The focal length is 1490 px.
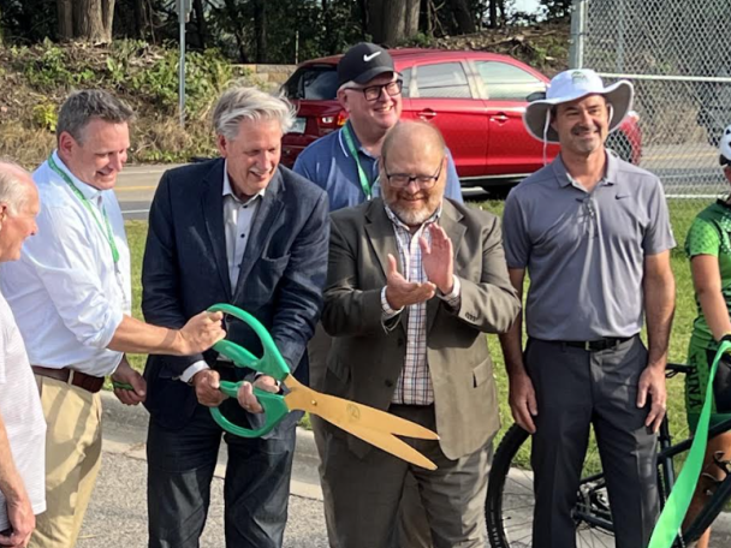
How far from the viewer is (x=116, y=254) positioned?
5.14 meters

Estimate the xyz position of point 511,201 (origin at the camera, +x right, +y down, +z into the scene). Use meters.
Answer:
(0.56, -0.28, 5.78)

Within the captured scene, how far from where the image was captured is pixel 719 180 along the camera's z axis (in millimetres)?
14831

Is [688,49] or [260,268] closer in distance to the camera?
[260,268]

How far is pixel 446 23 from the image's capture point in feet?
141

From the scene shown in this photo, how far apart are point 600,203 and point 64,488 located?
2.21 meters

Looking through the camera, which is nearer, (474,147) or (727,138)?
(727,138)

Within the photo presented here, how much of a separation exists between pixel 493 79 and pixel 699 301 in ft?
46.3

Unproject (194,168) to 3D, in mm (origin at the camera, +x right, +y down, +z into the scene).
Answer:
(-611, -375, 5285)

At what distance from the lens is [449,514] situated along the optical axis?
540 centimetres

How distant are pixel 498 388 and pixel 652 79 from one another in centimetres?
514

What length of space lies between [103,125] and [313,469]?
3.52m

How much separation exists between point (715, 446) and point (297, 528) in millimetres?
2222

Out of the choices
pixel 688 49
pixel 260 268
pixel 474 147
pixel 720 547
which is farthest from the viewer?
pixel 474 147

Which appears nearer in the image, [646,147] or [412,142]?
[412,142]

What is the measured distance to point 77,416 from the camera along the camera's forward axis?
497 cm

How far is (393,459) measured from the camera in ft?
17.9

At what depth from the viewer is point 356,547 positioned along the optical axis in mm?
5463

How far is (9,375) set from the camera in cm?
426

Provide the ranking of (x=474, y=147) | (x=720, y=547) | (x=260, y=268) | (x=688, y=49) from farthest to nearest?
(x=474, y=147), (x=688, y=49), (x=720, y=547), (x=260, y=268)

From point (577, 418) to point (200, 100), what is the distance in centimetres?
2357

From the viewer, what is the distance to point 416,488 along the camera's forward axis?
19.3 feet

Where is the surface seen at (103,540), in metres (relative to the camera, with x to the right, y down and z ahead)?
(-1.24, 1.26, 6.96)
